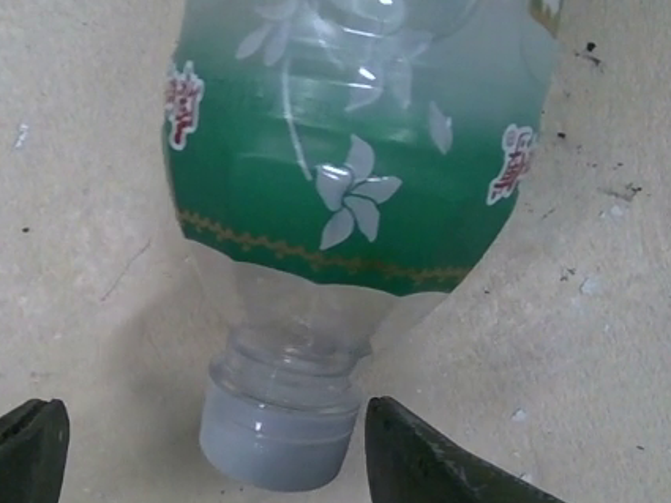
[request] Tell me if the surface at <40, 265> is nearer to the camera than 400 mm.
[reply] Yes
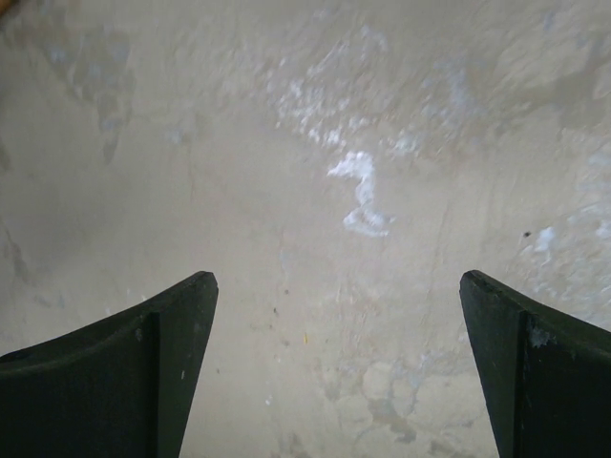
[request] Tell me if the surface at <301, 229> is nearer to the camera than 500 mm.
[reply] Yes
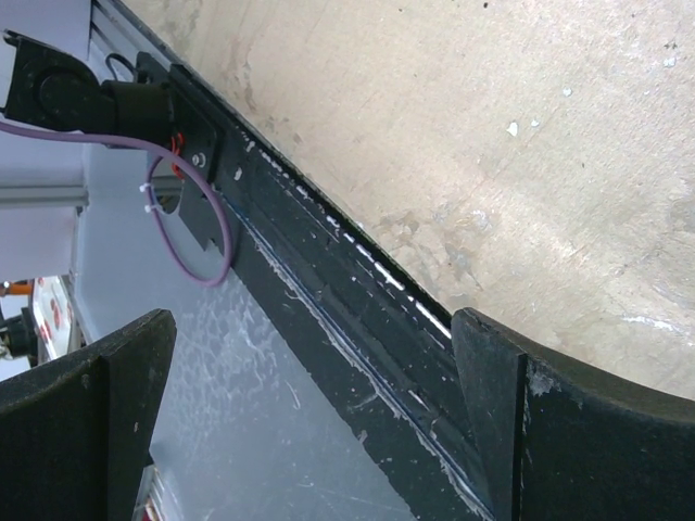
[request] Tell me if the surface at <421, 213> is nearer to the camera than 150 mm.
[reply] No
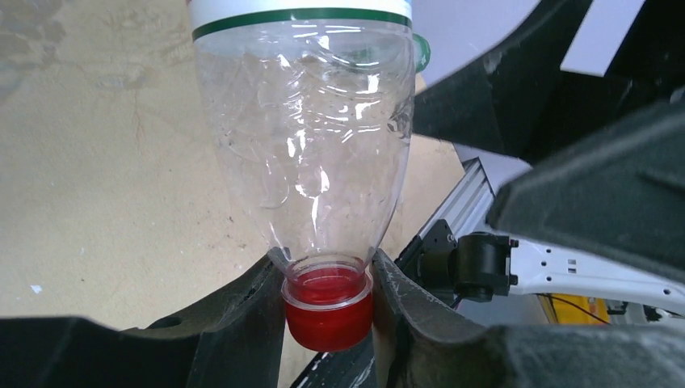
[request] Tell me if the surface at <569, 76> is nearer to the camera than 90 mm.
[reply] No
